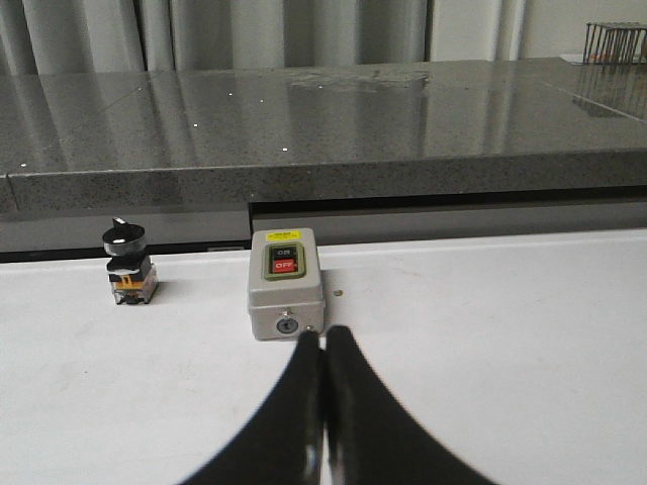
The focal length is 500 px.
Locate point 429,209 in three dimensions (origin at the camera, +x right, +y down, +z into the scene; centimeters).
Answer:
(11.8, -2.3, 54.2)

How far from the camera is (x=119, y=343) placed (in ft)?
1.315

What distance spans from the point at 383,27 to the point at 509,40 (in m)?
0.272

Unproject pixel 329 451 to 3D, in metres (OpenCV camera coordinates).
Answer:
(0.002, 0.040, 0.092)

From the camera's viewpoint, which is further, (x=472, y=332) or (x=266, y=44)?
(x=266, y=44)

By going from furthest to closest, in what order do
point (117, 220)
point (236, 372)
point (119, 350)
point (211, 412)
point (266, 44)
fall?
1. point (266, 44)
2. point (117, 220)
3. point (119, 350)
4. point (236, 372)
5. point (211, 412)

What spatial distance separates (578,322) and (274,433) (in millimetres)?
406

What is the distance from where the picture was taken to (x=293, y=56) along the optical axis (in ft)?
3.540

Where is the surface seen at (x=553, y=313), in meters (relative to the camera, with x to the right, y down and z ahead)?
(0.197, 0.070, 0.424)

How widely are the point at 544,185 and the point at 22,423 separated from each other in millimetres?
495

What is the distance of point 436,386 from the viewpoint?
1.152 feet

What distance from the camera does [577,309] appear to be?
0.429 meters

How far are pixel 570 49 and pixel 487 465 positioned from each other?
3.507 feet

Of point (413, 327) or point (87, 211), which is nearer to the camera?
point (413, 327)

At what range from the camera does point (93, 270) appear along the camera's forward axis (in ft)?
1.655

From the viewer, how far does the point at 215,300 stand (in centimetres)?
45.2

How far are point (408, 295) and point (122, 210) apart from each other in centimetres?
29.7

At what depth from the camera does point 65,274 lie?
0.497m

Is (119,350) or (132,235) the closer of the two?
(119,350)

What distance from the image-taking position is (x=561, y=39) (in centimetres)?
109.3

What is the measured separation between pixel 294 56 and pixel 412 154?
2.170 feet

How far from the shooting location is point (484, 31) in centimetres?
107.3

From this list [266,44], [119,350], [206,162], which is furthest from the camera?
[266,44]
